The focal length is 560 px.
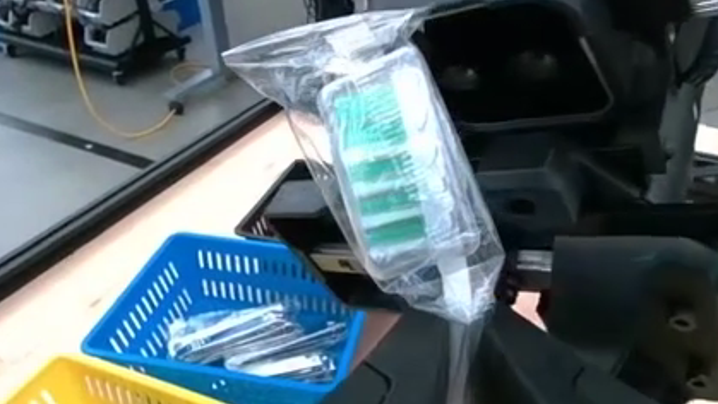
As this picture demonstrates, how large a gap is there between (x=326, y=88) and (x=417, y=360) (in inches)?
2.31

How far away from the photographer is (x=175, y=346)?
37.6 centimetres

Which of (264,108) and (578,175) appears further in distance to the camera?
(264,108)

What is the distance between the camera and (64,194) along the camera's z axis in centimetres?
215.5

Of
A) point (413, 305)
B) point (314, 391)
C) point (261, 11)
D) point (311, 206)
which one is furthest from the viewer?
point (261, 11)

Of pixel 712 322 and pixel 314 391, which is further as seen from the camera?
pixel 314 391

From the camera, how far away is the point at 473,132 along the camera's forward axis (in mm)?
144

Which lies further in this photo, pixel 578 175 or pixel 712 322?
pixel 578 175

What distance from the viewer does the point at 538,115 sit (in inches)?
5.23

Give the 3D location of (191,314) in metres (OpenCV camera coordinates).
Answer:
(-0.121, 0.082, 0.411)

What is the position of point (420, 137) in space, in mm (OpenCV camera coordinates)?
(12, -12, 104)

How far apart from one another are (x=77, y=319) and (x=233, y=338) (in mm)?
129

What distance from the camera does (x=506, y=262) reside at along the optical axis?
5.70 inches

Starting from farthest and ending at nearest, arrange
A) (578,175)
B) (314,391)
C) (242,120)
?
(242,120), (314,391), (578,175)

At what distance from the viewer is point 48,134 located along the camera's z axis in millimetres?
2549

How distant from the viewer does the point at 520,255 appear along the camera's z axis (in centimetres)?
14.3

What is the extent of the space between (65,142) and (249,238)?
94.28 inches

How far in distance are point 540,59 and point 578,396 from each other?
0.076 metres

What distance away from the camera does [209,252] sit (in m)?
0.408

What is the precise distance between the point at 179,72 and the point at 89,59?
0.429 meters

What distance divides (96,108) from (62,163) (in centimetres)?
51.4

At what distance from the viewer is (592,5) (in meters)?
0.106

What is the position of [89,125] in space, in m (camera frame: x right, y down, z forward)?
(-1.195, -0.337, 2.607)
